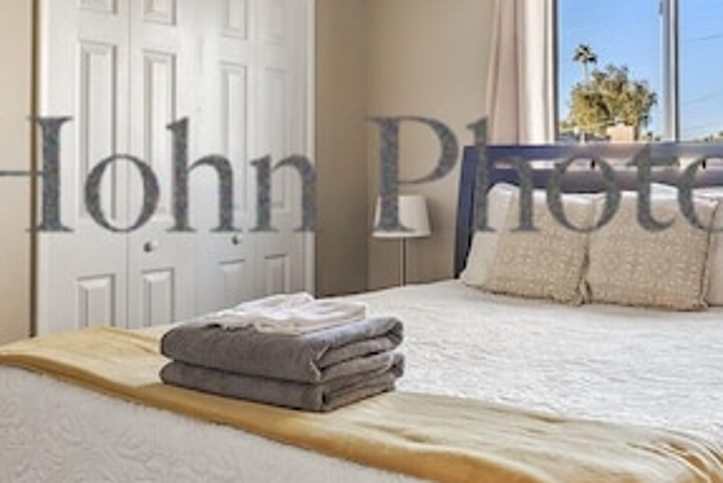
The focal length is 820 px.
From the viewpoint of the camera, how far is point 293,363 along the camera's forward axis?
153 centimetres

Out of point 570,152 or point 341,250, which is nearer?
point 570,152

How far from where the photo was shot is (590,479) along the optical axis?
113 cm

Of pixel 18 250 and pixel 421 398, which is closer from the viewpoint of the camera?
pixel 421 398

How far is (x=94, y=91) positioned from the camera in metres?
3.23

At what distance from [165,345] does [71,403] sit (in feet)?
0.72

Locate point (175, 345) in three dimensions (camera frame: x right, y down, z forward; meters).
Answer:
(-0.36, 0.20, 1.73)

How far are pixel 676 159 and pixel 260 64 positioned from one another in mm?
1916

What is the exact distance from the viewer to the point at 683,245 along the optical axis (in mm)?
2771

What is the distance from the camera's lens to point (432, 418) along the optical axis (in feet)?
4.74

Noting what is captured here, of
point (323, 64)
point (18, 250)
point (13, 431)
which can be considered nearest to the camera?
point (13, 431)

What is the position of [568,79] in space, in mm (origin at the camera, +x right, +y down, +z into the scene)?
(981, -771, 3773)

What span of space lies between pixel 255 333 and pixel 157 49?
2.12 meters

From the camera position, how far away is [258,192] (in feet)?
12.8

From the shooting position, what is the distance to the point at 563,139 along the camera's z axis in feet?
12.3

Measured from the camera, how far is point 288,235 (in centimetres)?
404

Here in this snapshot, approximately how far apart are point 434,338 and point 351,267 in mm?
2119

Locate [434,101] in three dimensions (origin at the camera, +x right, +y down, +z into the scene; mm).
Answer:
(381, -719, 4167)

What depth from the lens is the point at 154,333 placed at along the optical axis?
7.41 feet

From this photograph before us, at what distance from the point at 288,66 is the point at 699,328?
2370 mm

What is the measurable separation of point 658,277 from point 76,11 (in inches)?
91.4

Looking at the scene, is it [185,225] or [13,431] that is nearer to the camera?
[13,431]

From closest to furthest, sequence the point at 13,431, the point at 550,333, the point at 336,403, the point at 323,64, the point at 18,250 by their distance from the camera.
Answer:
the point at 336,403
the point at 13,431
the point at 550,333
the point at 18,250
the point at 323,64
